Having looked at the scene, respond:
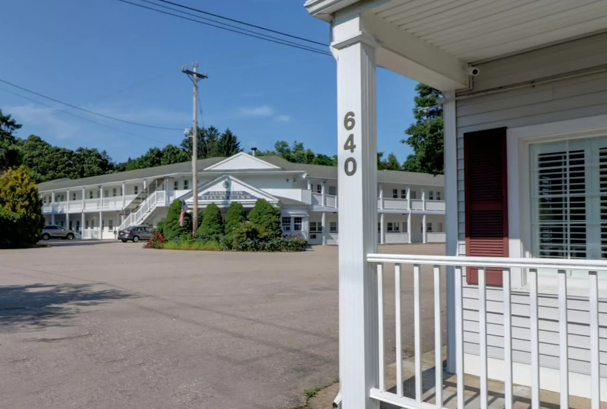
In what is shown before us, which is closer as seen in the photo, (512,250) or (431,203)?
(512,250)

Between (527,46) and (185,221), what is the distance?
98.0ft

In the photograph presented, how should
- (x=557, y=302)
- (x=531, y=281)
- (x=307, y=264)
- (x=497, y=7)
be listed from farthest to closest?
1. (x=307, y=264)
2. (x=557, y=302)
3. (x=497, y=7)
4. (x=531, y=281)

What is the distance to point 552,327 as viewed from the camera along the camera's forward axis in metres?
4.21

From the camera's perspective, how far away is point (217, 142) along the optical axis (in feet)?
237

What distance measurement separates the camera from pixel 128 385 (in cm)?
452

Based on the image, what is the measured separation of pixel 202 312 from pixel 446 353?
163 inches

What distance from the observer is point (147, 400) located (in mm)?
4144

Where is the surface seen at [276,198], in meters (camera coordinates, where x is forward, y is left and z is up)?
(32.67, 1.72, 0.39)

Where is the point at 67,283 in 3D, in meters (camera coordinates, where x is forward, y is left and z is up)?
(12.11, 5.57, -1.88)

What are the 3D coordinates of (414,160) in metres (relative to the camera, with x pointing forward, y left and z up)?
(61.47, -14.02, 5.53)

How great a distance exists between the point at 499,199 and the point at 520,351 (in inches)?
56.3

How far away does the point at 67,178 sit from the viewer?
63902mm

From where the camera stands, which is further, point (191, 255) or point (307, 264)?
point (191, 255)

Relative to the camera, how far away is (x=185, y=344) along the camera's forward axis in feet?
19.6

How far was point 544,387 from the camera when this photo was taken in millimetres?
4257

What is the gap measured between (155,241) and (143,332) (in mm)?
24650

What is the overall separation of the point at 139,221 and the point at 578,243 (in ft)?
125

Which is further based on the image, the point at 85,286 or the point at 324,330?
the point at 85,286

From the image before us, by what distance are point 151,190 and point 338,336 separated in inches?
1507

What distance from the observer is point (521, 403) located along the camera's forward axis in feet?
12.7

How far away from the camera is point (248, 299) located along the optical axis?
31.1 feet

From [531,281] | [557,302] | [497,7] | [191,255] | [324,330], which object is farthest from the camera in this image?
[191,255]
